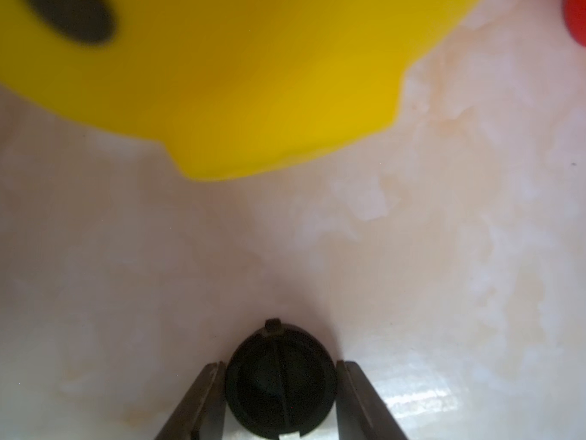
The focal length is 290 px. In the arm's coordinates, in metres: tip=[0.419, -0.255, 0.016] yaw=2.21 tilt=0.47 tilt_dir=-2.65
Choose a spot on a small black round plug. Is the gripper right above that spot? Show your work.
Small black round plug: at (280, 390)
Spot straight below the gripper: (277, 380)
Gap right in the picture ~ 0.000 m
Gap up in the picture ~ -0.001 m
Picture right, in the arm's axes = (cos(yaw), sin(yaw)) = (cos(2.21), sin(2.21)) = (-0.597, 0.803)
Picture up, in the arm's axes = (-sin(yaw), cos(yaw)) = (-0.803, -0.597)
Move = gap right * picture right + gap up * picture up = 0.000 * (-0.597, 0.803) + (-0.001) * (-0.803, -0.597) = (0.001, 0.001) m
Goal = tip + move = (0.419, -0.255) + (0.001, 0.001) = (0.420, -0.254) m
Length of the move = sqrt(0.001**2 + 0.001**2) = 0.001 m
Lined up (within 0.02 m)? 0.001 < 0.02, so yes
